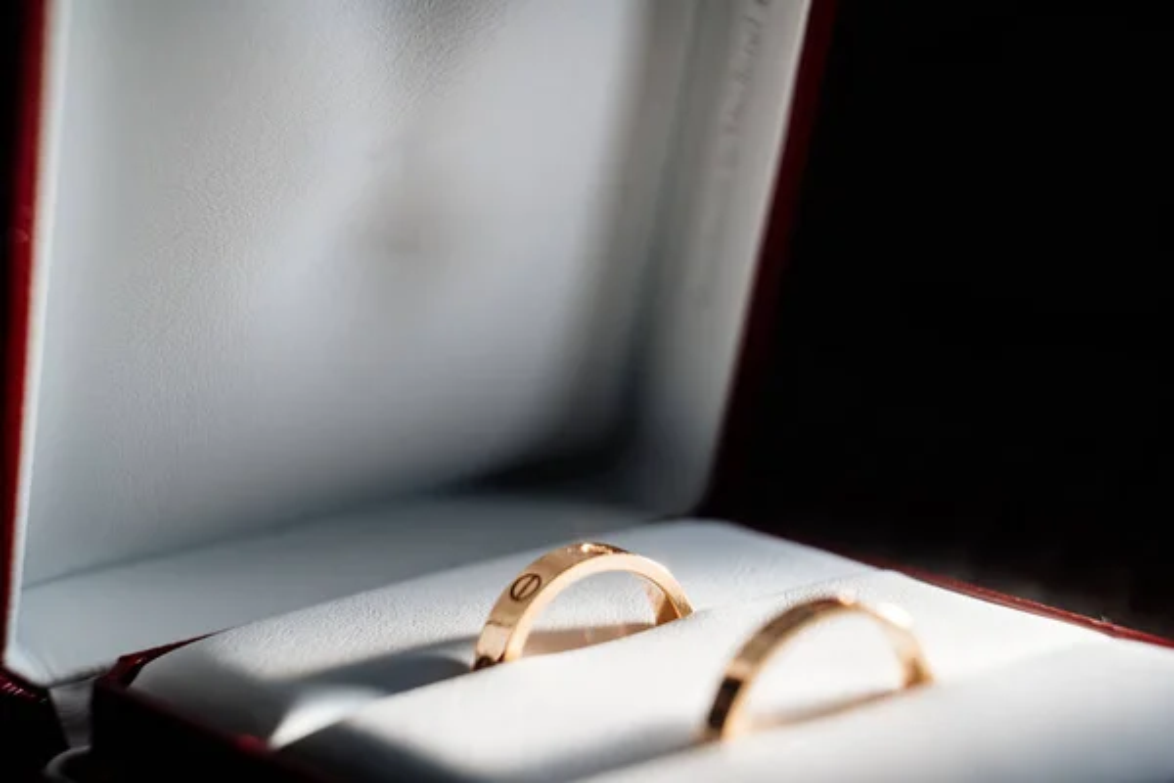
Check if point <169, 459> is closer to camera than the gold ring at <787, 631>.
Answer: no
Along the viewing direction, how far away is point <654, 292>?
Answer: 0.372 m
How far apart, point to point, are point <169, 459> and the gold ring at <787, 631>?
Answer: 0.090 m
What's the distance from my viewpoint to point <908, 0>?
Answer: 0.353 m
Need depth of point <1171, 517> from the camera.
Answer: 0.349 m
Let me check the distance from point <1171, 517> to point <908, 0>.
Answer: 0.072 m
